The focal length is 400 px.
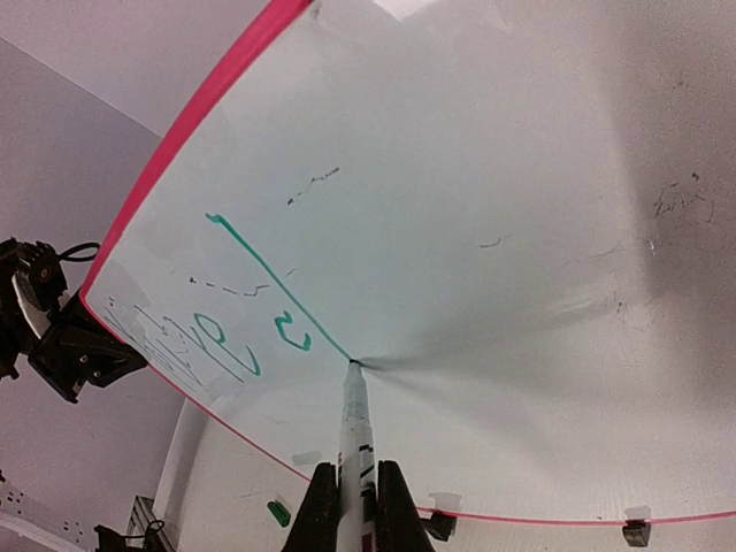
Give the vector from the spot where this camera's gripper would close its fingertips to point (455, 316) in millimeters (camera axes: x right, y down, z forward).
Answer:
(23, -41, 9)

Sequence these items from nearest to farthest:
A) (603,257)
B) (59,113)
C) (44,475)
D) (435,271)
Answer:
(603,257) < (435,271) < (44,475) < (59,113)

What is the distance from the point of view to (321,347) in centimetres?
14.4

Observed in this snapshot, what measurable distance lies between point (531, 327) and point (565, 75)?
64 mm

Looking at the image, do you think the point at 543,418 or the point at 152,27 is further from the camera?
the point at 152,27

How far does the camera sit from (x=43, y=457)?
1.823 ft

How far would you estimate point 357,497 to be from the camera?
3.11 inches

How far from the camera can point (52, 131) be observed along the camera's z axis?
604 mm

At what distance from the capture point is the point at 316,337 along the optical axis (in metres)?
0.139

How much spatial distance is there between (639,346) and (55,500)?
3.118 ft

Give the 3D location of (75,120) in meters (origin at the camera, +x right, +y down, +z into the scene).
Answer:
(-0.595, -0.330, 0.636)

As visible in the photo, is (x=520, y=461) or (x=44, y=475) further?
(x=44, y=475)

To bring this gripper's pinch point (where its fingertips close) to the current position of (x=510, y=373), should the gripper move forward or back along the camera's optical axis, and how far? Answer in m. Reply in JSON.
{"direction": "forward", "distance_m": 0.019}

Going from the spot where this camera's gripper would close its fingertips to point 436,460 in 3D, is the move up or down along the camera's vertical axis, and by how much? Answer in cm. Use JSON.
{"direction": "down", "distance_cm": 4.4}

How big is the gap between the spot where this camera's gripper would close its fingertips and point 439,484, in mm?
155

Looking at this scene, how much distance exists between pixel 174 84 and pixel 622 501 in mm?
801

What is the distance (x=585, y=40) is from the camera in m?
0.045

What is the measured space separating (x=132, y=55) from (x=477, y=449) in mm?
746

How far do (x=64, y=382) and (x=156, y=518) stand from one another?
1.888 feet

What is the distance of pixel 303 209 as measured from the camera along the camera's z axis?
9.6 cm

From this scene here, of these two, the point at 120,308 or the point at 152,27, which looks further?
the point at 152,27

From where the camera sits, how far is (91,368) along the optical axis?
0.284 m

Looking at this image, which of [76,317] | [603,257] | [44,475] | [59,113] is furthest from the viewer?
[59,113]

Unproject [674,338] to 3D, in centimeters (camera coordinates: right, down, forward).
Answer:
(8.0, 1.6, 7.8)

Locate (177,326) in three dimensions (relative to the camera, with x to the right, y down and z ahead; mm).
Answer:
(-94, 25, 189)

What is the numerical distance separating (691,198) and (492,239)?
4.3cm

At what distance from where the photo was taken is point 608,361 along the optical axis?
9.3cm
